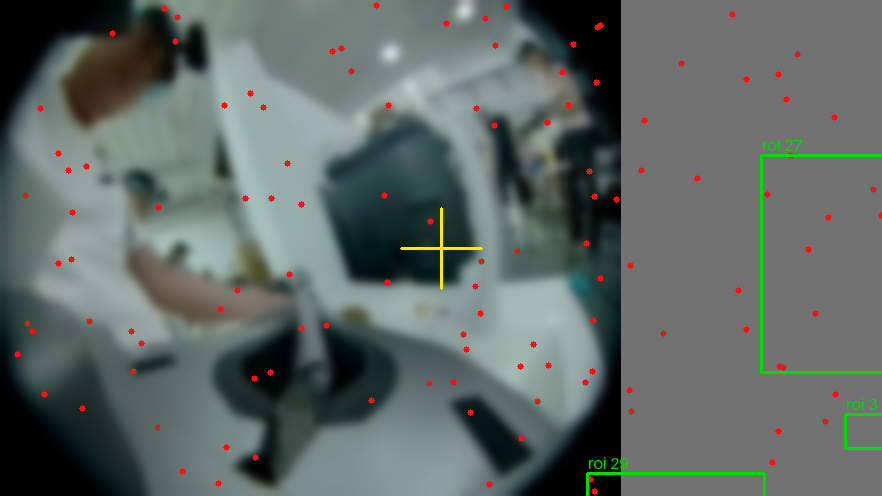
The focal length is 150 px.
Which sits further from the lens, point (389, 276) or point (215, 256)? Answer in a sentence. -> Point (215, 256) sits farther back.
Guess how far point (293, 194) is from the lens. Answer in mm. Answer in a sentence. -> It's 522 mm away.
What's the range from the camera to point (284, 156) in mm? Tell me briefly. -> Estimated at 521 mm.
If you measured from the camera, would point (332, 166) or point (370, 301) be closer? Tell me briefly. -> Point (370, 301).
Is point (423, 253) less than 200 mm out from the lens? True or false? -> false
